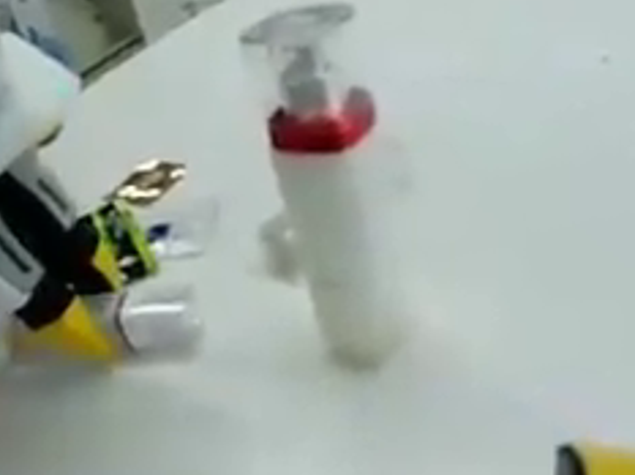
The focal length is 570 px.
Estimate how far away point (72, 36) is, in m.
3.66
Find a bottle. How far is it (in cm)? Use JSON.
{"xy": [322, 113], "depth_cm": 21.5}
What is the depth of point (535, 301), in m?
0.27
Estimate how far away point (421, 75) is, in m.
0.55
